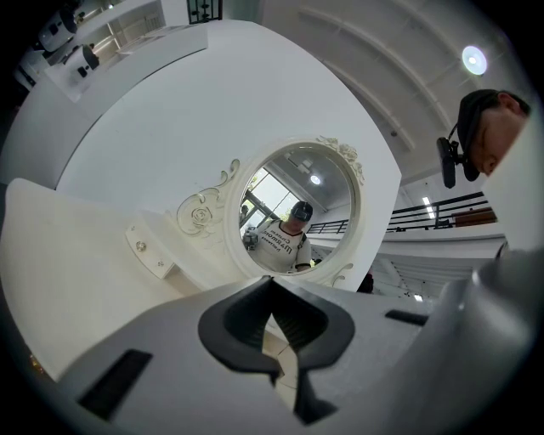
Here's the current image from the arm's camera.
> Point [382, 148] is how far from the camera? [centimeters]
65.8 centimeters
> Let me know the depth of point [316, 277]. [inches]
16.4 inches
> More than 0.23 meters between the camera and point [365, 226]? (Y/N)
Y
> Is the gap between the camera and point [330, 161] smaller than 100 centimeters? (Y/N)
Y
